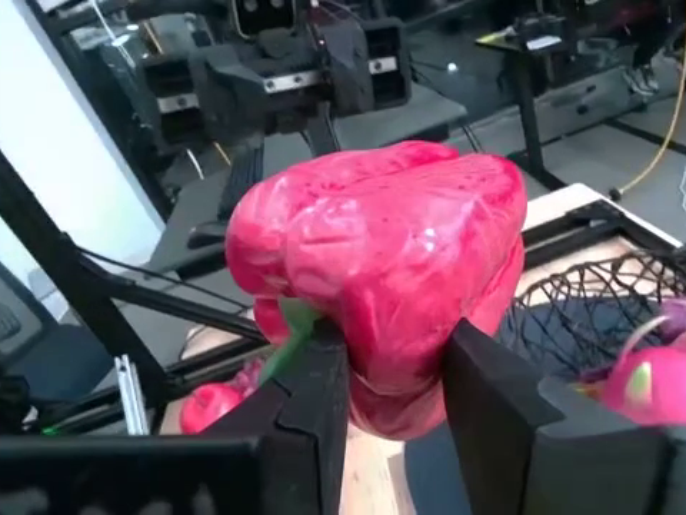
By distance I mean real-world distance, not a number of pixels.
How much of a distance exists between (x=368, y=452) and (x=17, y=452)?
0.512 meters

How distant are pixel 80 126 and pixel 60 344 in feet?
6.443

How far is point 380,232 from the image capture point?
9.6cm

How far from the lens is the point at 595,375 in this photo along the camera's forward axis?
1.441 feet

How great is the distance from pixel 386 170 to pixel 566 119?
3.435 meters

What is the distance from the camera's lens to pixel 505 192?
114 millimetres

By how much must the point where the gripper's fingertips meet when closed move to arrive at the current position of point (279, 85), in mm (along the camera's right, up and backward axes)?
(-53, 127, -184)

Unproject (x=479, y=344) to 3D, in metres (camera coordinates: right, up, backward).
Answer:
(0.026, -0.017, -0.088)

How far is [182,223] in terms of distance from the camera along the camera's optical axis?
1.180 metres

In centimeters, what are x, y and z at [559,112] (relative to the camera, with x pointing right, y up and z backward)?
(151.6, 101.6, -318.9)

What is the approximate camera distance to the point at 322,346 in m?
0.088

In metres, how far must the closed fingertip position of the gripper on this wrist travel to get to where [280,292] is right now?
0.030

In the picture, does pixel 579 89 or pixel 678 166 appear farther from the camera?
pixel 579 89

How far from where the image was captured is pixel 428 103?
1.051m

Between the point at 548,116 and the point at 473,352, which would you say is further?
the point at 548,116

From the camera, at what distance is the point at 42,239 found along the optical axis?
1.860 feet

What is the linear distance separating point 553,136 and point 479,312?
3252 millimetres

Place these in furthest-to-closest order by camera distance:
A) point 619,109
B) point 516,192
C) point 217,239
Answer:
point 619,109 → point 217,239 → point 516,192

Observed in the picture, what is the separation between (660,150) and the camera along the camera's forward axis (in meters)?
2.374

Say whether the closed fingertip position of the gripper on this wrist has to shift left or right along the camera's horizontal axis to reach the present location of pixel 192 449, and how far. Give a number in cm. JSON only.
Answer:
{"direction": "left", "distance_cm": 2.4}

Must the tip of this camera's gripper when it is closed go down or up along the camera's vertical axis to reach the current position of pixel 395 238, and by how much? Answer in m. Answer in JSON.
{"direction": "up", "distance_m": 0.022}

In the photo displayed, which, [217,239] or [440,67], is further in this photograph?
[440,67]

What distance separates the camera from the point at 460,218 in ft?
0.332

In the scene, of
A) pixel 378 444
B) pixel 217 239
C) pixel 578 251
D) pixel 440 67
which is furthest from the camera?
pixel 440 67

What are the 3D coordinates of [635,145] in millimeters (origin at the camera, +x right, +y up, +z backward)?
(1640, 630, -2540)

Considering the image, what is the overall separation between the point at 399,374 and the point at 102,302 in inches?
24.37

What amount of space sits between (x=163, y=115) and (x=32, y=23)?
3.566 meters
